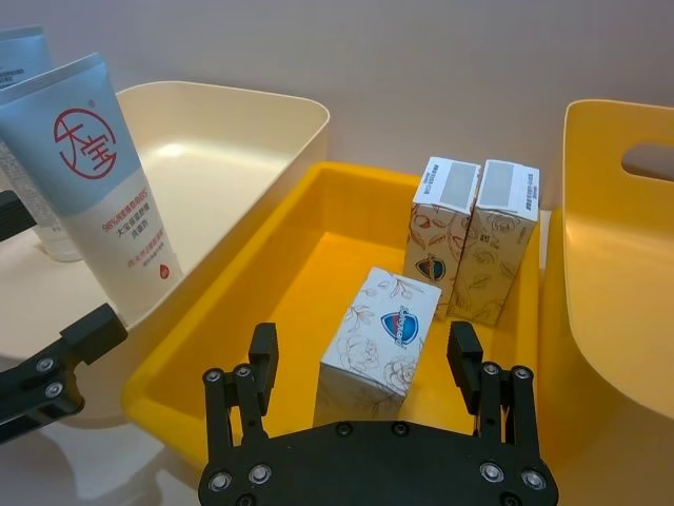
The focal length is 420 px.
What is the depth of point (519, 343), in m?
0.209
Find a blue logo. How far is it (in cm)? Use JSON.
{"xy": [401, 324], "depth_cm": 17.7}
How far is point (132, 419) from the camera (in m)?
0.181
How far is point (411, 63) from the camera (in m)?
0.387
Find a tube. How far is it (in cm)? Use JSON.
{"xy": [64, 129], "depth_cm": 21.3}
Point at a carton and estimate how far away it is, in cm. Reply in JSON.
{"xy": [503, 220], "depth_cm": 24.0}
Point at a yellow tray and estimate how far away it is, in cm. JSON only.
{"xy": [298, 273], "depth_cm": 34.2}
